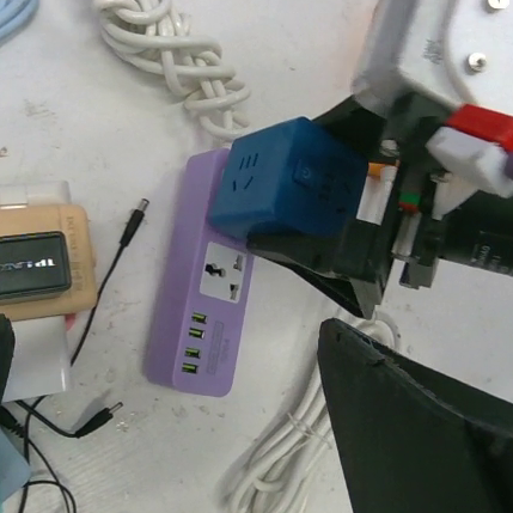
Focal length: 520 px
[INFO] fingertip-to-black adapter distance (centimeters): 8.8
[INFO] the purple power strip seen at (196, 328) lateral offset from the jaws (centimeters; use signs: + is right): 1.4
